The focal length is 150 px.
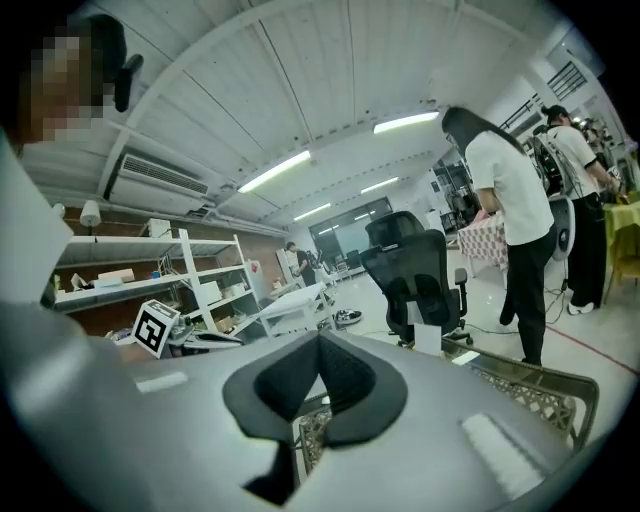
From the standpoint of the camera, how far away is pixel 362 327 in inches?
76.24

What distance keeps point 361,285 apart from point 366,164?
3.232m

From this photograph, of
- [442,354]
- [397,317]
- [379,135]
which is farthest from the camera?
[379,135]

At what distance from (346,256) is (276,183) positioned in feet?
10.570

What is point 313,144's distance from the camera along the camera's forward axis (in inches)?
82.17

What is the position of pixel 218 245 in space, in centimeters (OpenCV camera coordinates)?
(-159.0, -14.5, 208.4)

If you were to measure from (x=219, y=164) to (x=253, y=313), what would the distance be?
7.924 feet

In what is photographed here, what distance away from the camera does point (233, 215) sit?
342.1 cm

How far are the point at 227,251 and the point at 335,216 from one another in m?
3.720

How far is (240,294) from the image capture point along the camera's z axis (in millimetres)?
2060

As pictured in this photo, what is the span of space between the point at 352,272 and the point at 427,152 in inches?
178.27

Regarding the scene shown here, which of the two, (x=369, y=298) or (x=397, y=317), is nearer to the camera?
(x=397, y=317)

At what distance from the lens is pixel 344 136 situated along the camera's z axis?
6.556ft

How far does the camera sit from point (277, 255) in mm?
5035

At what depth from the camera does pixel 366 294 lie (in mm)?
3210

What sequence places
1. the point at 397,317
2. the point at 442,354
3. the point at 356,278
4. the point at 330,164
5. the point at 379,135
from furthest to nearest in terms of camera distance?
1. the point at 356,278
2. the point at 330,164
3. the point at 379,135
4. the point at 397,317
5. the point at 442,354

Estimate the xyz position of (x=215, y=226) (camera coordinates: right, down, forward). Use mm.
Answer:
(-2207, -596, 2765)

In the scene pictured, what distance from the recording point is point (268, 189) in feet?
9.881

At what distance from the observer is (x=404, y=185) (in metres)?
4.686

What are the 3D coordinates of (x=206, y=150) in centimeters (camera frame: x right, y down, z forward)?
(-146.4, -134.5, 142.3)

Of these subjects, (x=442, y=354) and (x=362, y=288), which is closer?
(x=442, y=354)

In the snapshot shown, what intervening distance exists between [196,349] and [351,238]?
5.107 m
